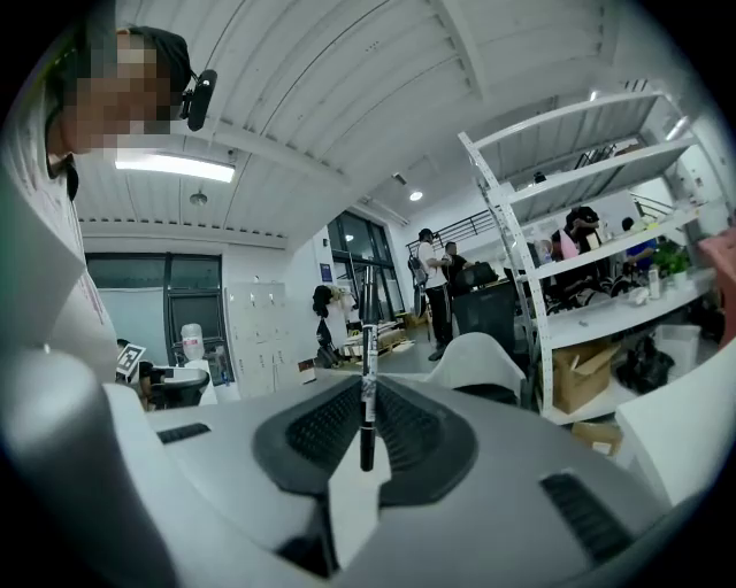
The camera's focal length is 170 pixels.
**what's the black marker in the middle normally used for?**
it's normally used for writing or drawing on things.

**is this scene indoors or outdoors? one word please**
indoors

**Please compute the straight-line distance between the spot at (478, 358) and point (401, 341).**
around 2.52 m

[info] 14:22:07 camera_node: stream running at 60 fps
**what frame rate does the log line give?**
60 fps

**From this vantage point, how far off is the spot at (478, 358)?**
around 0.72 m

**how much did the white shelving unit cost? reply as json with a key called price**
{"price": "can't tell from the photo"}

